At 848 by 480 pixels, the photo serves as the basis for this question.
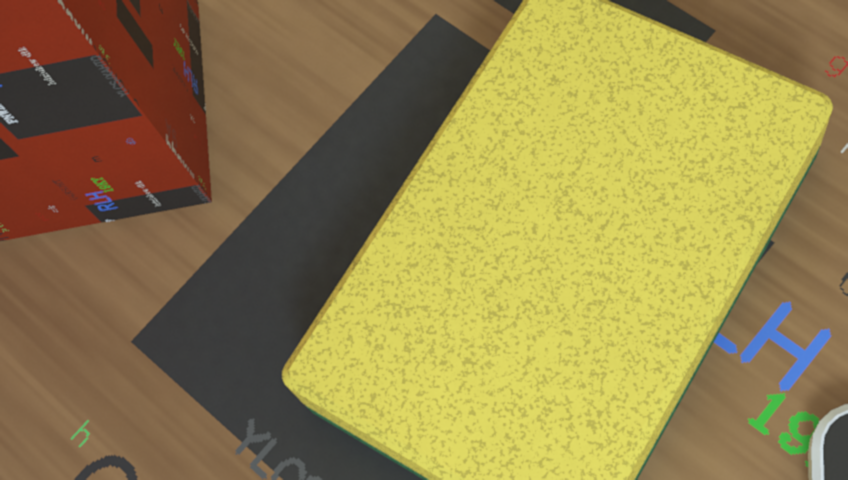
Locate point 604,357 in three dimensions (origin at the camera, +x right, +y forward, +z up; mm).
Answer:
(36, 247, -23)

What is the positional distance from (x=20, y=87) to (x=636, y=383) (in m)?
0.134

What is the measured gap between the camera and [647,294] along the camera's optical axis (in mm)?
251

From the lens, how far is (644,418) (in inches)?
9.50

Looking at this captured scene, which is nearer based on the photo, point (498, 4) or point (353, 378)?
point (353, 378)

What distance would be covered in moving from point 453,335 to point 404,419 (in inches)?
0.78

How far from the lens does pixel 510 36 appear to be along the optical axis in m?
0.278

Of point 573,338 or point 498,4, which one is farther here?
point 498,4

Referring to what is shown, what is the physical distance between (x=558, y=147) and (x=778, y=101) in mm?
47

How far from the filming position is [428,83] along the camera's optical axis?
1.000 feet

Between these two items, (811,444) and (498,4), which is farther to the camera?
(498,4)

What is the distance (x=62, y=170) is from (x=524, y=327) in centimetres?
10.9

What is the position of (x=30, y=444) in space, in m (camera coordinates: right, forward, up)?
(-0.091, 0.285, -0.047)

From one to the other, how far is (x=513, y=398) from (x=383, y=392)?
26mm

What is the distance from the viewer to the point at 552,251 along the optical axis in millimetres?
257

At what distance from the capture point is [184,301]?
293 mm

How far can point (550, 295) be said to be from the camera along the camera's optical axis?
25.4 cm

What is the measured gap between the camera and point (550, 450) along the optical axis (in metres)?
0.242

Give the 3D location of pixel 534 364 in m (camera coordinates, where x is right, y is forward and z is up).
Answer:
(0.022, 0.249, -0.025)

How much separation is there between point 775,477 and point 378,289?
0.092 m

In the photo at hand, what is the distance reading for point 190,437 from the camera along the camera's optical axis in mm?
280
